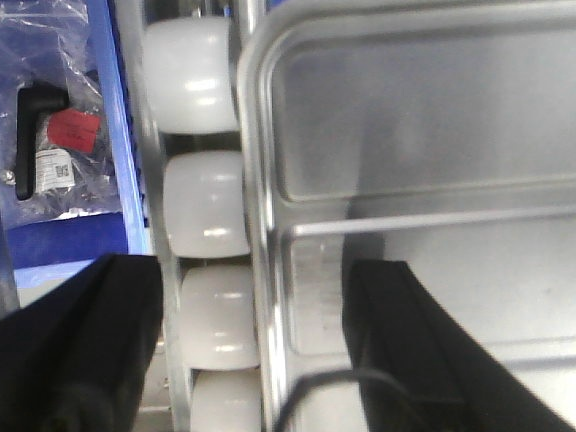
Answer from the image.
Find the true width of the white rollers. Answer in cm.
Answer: 2.1 cm.
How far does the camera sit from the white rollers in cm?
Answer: 12.3 cm.
